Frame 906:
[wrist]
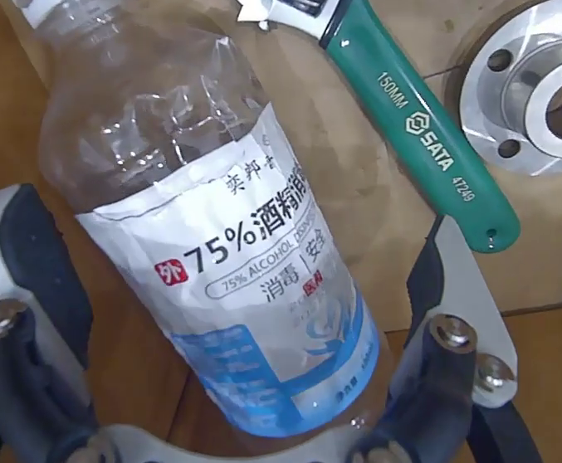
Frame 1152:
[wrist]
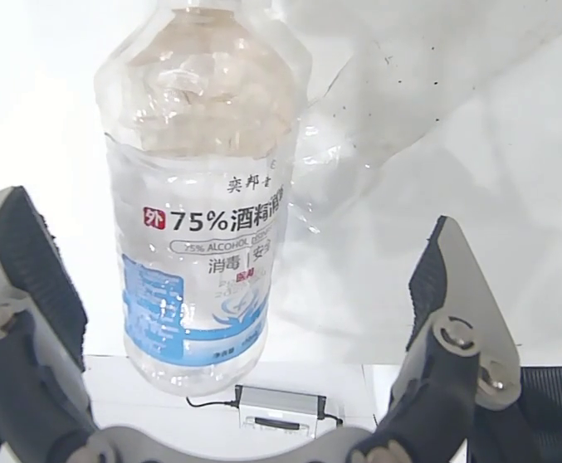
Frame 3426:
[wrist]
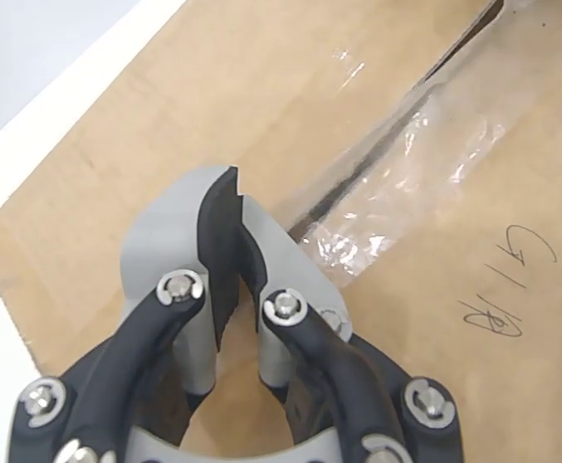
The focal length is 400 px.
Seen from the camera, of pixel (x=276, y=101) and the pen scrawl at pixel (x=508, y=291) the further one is pixel (x=276, y=101).
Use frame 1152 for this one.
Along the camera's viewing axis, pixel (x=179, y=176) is 0.100 meters out.
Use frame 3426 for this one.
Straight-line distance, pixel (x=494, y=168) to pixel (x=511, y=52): 0.044 meters.
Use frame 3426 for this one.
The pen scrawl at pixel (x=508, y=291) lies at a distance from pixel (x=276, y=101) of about 0.103 meters.
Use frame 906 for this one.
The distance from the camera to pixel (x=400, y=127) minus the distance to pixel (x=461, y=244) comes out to 0.037 meters.
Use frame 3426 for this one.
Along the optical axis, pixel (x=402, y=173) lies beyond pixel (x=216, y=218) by 0.031 meters.
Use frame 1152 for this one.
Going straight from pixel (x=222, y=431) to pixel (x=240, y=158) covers 1.494 meters.
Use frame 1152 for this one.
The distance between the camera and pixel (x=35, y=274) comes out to 0.092 meters.
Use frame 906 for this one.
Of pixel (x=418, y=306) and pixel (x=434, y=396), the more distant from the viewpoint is pixel (x=418, y=306).
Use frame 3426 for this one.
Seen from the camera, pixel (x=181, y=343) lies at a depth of 0.086 meters.
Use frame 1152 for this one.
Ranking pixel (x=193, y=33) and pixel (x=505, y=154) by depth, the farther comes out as pixel (x=505, y=154).
